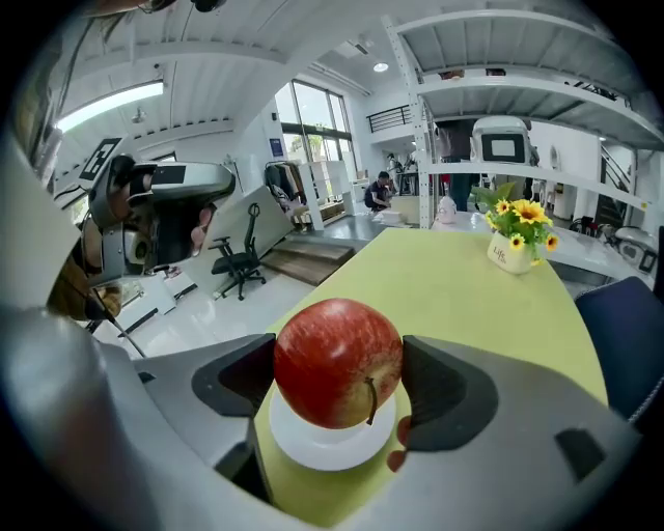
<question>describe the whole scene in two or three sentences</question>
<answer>A wide fisheye view looks past two gripper jaws holding an apple over a table with a plate and a pot of yellow flowers. Behind it is a bright, white-walled room with metal shelving, a black office chair and a clothes rack. A person is sitting in the background near the tall windows.</answer>
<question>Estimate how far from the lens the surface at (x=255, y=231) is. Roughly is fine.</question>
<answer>Its depth is about 2.5 m.</answer>
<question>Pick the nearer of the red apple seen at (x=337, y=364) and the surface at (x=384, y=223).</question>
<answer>Closer: the red apple seen at (x=337, y=364)</answer>
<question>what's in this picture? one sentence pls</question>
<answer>A robot gripper holds a red apple over a white plate on a yellow-green table in a bright workshop-like room.</answer>
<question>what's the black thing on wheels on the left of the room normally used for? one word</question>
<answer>Sitting</answer>
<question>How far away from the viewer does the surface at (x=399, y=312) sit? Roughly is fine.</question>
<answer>The depth is 0.3 m.</answer>
